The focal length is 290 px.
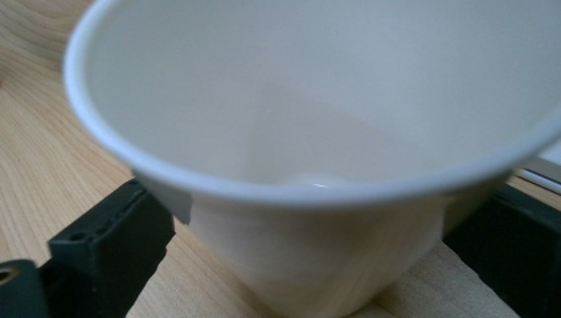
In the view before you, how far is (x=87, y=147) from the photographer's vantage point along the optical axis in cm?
17.2

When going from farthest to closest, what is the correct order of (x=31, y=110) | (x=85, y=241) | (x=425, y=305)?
(x=31, y=110) > (x=425, y=305) > (x=85, y=241)

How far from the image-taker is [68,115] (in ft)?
0.621

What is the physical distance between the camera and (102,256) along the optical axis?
0.057 metres

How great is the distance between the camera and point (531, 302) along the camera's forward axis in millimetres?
62

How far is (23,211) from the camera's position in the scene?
0.490ft

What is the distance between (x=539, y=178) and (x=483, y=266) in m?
0.085

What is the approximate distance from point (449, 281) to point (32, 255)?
0.185 meters

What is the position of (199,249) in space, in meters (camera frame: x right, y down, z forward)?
(-0.037, 0.041, 0.130)

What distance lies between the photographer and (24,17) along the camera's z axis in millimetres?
277

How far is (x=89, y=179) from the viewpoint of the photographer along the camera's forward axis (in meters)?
0.159

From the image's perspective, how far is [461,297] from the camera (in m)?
0.110

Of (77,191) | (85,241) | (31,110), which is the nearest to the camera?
(85,241)

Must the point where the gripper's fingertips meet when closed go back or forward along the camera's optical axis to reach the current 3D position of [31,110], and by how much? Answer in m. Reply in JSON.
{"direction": "forward", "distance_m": 0.081}

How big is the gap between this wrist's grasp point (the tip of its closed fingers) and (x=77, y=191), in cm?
12.6

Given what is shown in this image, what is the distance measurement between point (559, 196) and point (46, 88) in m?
0.307

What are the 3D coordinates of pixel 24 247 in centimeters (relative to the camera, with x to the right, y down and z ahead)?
(-12.2, 4.2, 13.7)

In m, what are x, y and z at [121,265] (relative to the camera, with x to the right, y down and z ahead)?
(-0.035, 0.023, 0.062)

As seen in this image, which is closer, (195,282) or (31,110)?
(195,282)

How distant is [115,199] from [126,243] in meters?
0.011

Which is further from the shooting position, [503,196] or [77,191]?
[77,191]

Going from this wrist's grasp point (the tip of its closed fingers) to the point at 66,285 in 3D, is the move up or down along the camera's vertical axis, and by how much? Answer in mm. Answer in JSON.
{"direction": "down", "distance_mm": 18}

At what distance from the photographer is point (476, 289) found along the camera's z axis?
0.111 m

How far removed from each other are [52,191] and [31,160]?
31 mm

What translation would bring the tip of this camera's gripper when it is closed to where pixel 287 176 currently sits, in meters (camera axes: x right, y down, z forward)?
(-0.005, 0.002, 0.018)

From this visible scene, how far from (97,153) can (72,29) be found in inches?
6.25

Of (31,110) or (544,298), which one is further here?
(31,110)
